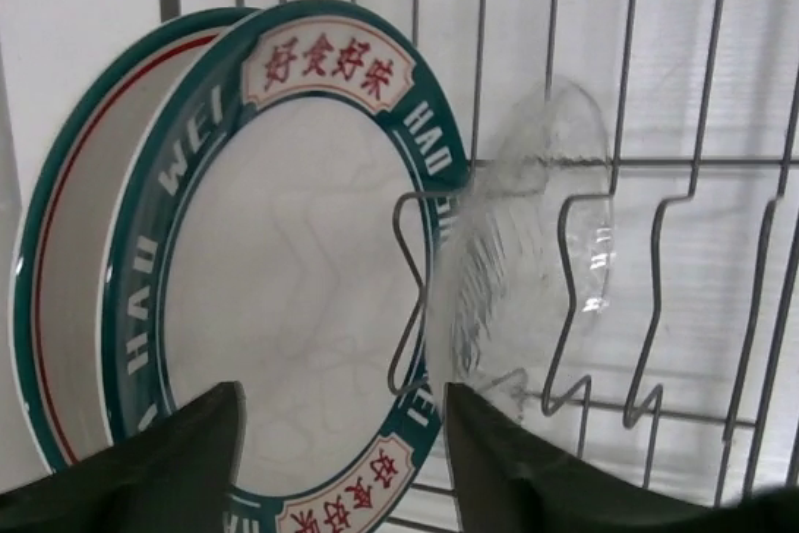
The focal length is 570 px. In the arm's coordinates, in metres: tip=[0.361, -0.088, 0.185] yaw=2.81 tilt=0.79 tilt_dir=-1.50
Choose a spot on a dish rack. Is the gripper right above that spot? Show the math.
Dish rack: at (777, 161)
Going straight down, the gripper lands at: (466, 309)
Gap right in the image: about 0.131 m
Gap up in the image: about 0.068 m
Image right, in the arm's axes = (cos(yaw), sin(yaw)) = (cos(2.81), sin(2.81)) = (-0.946, 0.326)
Image up, in the arm's axes = (-sin(yaw), cos(yaw)) = (-0.326, -0.946)
Move = gap right * image right + gap up * image up = 0.131 * (-0.946, 0.326) + 0.068 * (-0.326, -0.946) = (-0.146, -0.022) m
Goal = tip + move = (0.361, -0.088) + (-0.146, -0.022) = (0.215, -0.110) m
Distance to move = sqrt((-0.146)^2 + (-0.022)^2) = 0.148 m
Lined up (within 0.02 m)? 0.148 >= 0.02, so no
